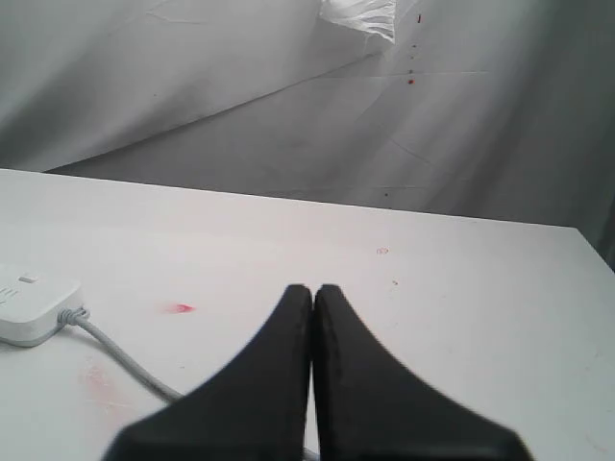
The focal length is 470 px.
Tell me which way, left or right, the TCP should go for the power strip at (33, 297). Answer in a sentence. To reach the power strip at (33, 297), the hand has to go left.
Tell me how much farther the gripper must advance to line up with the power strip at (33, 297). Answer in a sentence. Along the gripper's pointing direction, the power strip at (33, 297) lies ahead of the fingertips by 0.260 m.
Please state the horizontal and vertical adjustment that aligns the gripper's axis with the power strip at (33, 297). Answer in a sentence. Aligning the claw with the power strip at (33, 297) in the gripper frame takes 0.233 m to the left and 0.139 m down.
